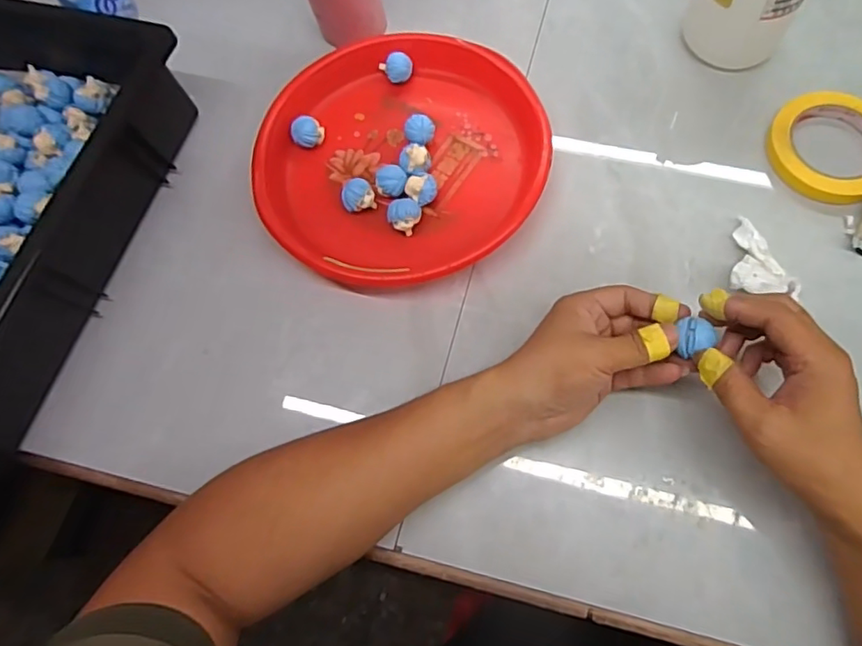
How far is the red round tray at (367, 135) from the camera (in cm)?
50.9
